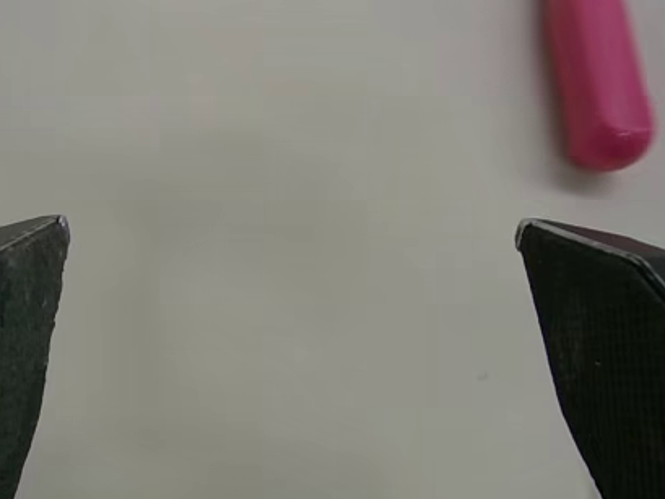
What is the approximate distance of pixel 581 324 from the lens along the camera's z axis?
0.083 metres

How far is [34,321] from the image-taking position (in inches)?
3.11

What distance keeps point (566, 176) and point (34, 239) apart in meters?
0.171

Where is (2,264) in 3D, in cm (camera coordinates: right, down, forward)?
(-3.7, 0.2, 6.8)

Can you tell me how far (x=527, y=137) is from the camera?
214 millimetres

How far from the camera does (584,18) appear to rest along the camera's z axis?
0.737 ft

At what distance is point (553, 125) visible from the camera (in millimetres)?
218

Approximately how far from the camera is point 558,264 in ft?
0.297

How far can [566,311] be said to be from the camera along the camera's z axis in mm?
88

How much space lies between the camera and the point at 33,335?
0.078 metres

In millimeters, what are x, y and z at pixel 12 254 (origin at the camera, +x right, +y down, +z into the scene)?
(-38, 1, 72)

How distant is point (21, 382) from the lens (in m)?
0.073

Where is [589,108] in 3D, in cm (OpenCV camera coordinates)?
(7.9, -4.4, 20.9)

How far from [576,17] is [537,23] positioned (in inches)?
0.59
